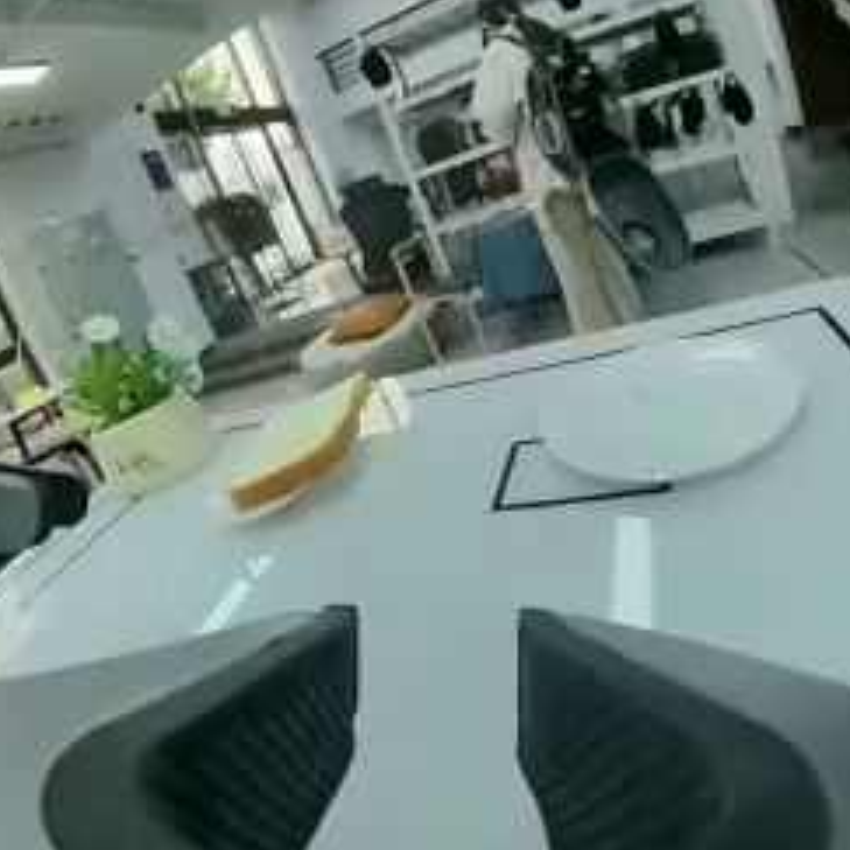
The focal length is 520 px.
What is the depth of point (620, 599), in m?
0.20
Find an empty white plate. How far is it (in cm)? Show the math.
Pixel: (673, 411)
Edge pixels: (543, 412), (799, 412)
Apparent size = 799 - 543 = 256 px
Actual size ~ 15.1 cm
Depth = focal length * actual size / apparent size = 520 * 15.1 / 256 = 30.7 cm
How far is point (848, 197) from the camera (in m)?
2.88
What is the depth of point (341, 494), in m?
0.36
